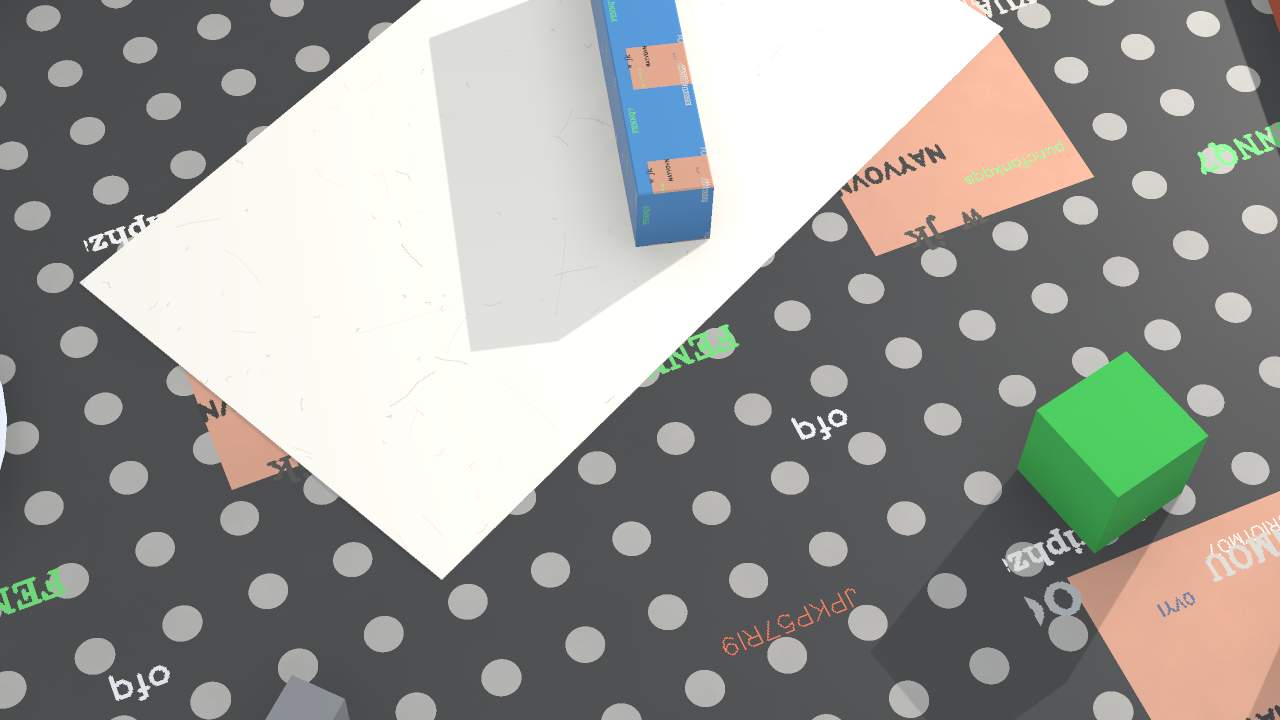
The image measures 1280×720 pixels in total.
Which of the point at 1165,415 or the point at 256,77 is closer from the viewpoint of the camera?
the point at 1165,415

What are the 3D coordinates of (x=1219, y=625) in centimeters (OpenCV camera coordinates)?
(26.7, 12.2, 104.9)

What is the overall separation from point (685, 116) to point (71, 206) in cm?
31.6

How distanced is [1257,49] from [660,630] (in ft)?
1.558

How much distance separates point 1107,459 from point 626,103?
0.301 metres

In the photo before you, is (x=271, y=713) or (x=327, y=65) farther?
(x=327, y=65)

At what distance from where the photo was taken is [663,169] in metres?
1.122

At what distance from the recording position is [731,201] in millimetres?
1169

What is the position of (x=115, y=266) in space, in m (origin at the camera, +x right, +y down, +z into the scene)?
(-0.263, -0.047, 1.141)

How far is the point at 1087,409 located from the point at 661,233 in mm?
236

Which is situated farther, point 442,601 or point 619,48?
point 619,48

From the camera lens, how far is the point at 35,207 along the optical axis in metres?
1.159

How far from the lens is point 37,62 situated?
120.8 centimetres

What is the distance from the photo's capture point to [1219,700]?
103.0cm

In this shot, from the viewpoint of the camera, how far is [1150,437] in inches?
40.83

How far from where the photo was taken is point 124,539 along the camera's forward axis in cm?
106.1

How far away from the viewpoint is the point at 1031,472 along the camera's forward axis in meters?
1.080
